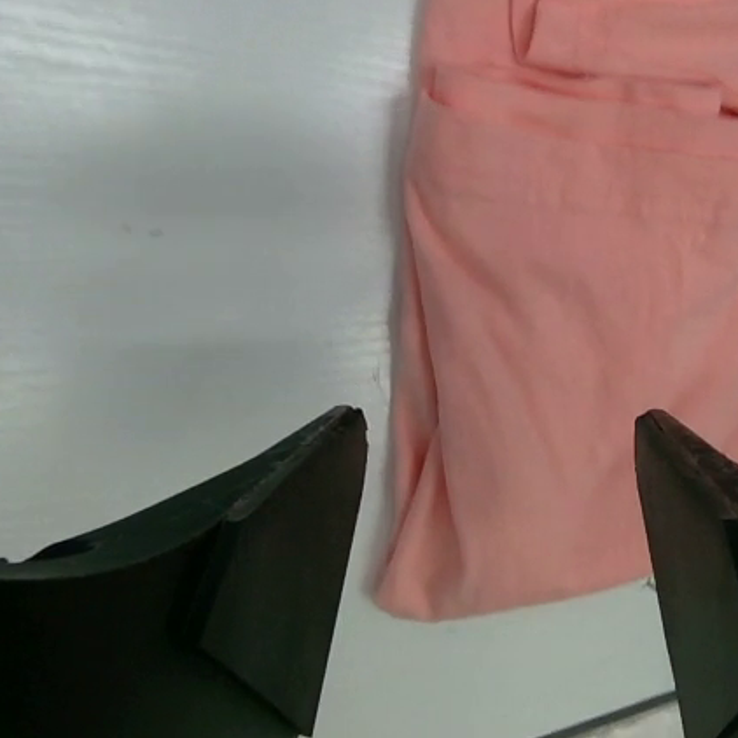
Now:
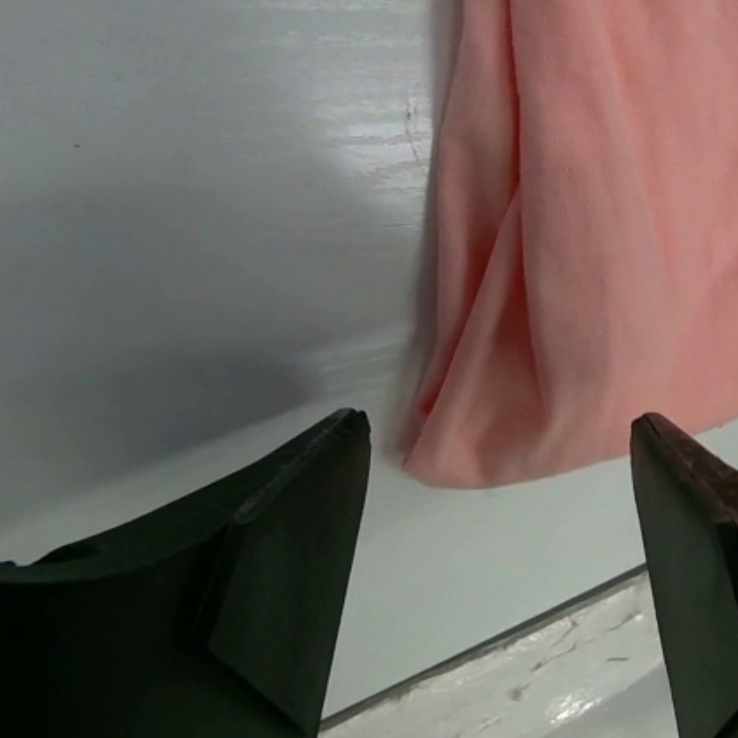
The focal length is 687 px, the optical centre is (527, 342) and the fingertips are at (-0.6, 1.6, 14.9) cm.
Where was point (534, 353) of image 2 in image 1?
[454, 523]
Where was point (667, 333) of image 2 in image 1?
[558, 512]
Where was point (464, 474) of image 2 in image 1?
[417, 608]
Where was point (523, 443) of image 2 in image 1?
[455, 585]
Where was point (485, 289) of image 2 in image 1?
[424, 477]
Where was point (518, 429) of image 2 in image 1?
[451, 576]
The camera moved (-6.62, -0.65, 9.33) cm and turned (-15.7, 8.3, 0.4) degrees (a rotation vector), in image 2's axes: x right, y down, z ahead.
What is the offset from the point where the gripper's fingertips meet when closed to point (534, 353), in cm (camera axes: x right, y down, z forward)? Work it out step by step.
Match in image 1: (454, 523)
Lens distortion: small
Without the rotation = (454, 523) rotated by (15.7, -8.3, -0.4) degrees = (355, 333)
Parallax in x = 355 − 534 = -179 px
Pixels from centre = 355 − 527 = -172 px
Depth = (focal length × move right − pixels from centre × move ahead) ÷ parallax = (687 × (-6.62) − (-172) × 9.33) ÷ (-179) = (-4547.94 − (-1604.76)) ÷ (-179) = -2943.18 ÷ (-179) = 16.4 cm
Right of the camera = (x − centre x) × depth ÷ focal length = (534 − 527) × 16.4 ÷ 687 = 0.2 cm
Down from the camera = (y − centre y) × depth ÷ focal length = (353 − 342) × 16.4 ÷ 687 = 0.3 cm
Offset = (right, down, depth) − fingertips = (0.2, 0.3, 16.4) − (-0.6, 1.6, 14.9) = (0.8, -1.3, 1.5) cm
If I closed now, would that point be between the fingertips? no
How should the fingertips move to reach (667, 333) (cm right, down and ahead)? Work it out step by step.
Match in image 1: (558, 512)
Lens distortion: small
Without the rotation = (558, 512) rotated by (15.7, -8.3, -0.4) degrees = (459, 320)
Parallax in x = 459 − 667 = -208 px
Pixels from centre = 459 − 527 = -68 px
Depth = (focal length × move right − pixels from centre × move ahead) ÷ parallax = (687 × (-6.62) − (-68) × 9.33) ÷ (-208) = (-4547.94 − (-634.44)) ÷ (-208) = -3913.5 ÷ (-208) = 18.8 cm
Right of the camera = (x − centre x) × depth ÷ focal length = (667 − 527) × 18.8 ÷ 687 = 3.8 cm
Down from the camera = (y − centre y) × depth ÷ focal length = (333 − 342) × 18.8 ÷ 687 = -0.2 cm
Offset = (right, down, depth) − fingertips = (3.8, -0.2, 18.8) − (-0.6, 1.6, 14.9) = (4.4, -1.8, 3.9) cm
If I closed now, would that point be between the fingertips? no
